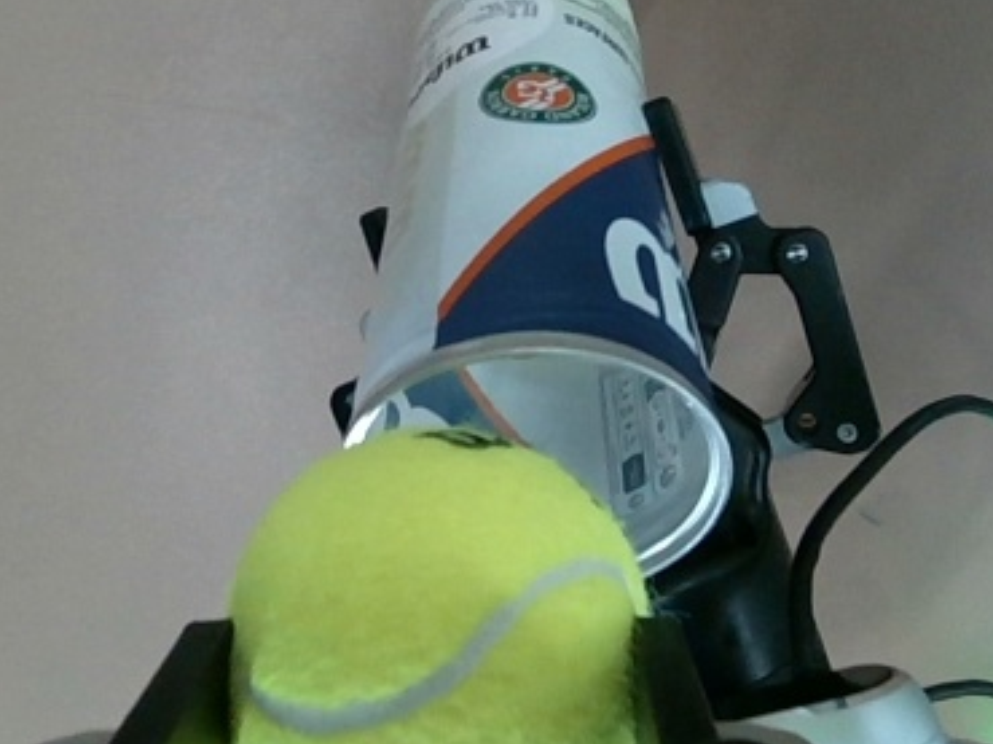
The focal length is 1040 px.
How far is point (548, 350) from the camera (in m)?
0.190
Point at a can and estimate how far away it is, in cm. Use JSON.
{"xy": [532, 320], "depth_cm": 19.3}
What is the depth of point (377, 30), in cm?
36.7
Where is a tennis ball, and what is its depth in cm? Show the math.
Location: (436, 594)
Endpoints: (234, 668), (629, 668)
Apparent span = 629 − 234 = 395 px
Physical span ≈ 5.5 cm
Depth = focal length × physical span / apparent span = 1040 × 5.5 / 395 = 14.5 cm
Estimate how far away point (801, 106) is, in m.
0.389
